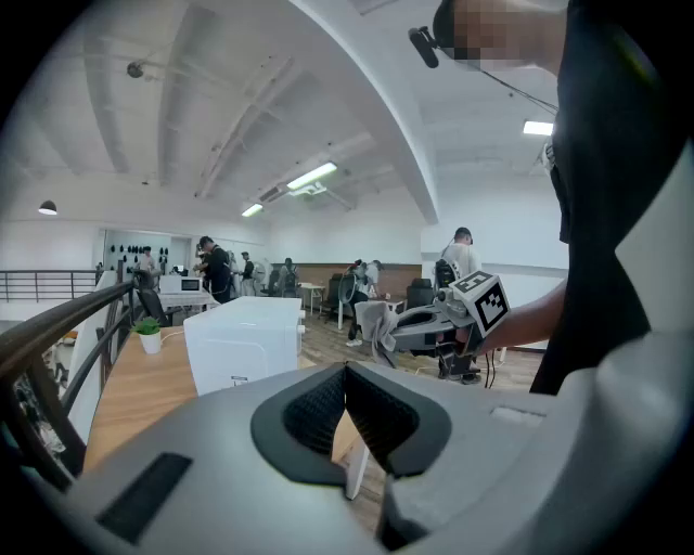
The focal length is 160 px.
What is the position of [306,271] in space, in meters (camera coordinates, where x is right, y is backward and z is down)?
(-1.144, -4.759, -0.236)

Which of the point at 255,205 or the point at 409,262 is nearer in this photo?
the point at 409,262

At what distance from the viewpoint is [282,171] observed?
3220mm

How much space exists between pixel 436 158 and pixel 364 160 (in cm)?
131.9

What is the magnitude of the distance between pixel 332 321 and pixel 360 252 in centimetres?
175.5

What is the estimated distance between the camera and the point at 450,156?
87.45 inches

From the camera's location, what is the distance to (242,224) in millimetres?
5172

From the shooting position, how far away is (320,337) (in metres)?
2.89

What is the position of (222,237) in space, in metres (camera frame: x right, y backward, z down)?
(-4.112, -4.714, -1.403)

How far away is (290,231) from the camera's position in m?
5.13

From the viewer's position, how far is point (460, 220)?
2.52 meters

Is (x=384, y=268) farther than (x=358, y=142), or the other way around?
(x=384, y=268)

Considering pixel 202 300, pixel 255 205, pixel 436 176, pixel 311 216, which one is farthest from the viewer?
pixel 311 216

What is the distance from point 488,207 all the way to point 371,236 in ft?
7.82

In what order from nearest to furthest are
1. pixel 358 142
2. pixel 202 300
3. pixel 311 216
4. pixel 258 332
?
pixel 258 332
pixel 202 300
pixel 358 142
pixel 311 216

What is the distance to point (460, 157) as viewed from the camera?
217.0 cm

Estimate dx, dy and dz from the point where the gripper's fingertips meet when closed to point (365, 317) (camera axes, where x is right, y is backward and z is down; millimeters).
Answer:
(20, -109, -2)

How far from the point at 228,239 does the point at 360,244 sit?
4.50 metres

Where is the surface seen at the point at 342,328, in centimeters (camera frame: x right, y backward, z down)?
(-6.6, -336.5, 103.9)

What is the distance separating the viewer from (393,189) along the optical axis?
3.29 metres

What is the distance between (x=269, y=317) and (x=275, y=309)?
0.11 meters

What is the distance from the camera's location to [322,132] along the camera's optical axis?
2.14 meters

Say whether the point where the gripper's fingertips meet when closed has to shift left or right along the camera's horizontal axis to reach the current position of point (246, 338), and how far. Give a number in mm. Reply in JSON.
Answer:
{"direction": "left", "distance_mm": 252}

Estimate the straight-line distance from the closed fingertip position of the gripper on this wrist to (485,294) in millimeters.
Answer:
189

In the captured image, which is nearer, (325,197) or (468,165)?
(468,165)

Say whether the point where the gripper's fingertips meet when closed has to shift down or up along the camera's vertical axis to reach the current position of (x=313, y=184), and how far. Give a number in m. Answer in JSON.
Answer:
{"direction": "up", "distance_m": 1.871}

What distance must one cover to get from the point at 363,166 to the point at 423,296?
2687 mm
